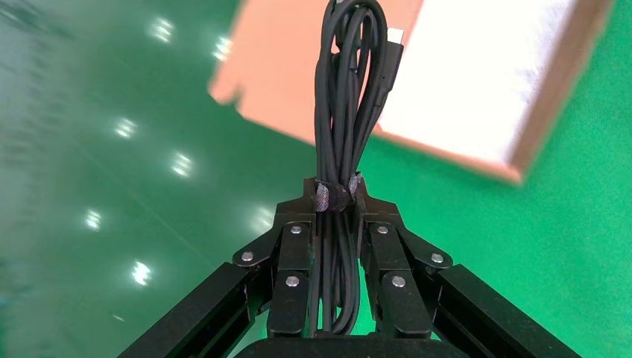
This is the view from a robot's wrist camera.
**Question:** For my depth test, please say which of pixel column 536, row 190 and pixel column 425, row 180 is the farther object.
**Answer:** Pixel column 425, row 180.

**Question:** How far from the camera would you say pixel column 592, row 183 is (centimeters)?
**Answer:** 28.6 centimetres.

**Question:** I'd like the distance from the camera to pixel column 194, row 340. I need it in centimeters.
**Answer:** 8.0 centimetres.

